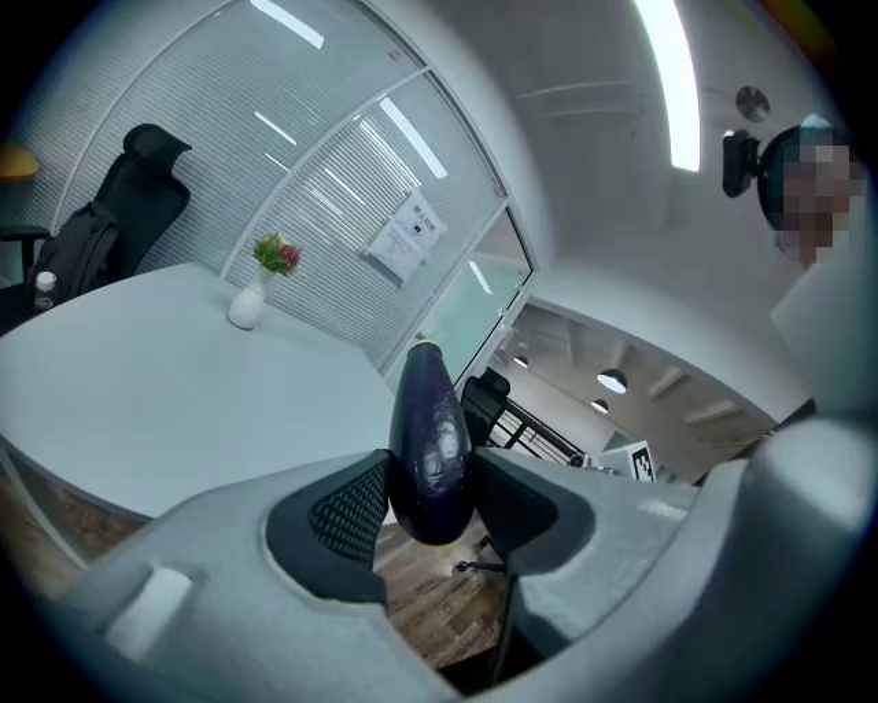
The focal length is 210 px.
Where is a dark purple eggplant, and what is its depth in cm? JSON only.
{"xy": [432, 446], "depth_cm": 10.3}
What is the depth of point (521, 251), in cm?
201.2
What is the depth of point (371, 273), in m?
1.146
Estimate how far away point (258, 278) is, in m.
0.498
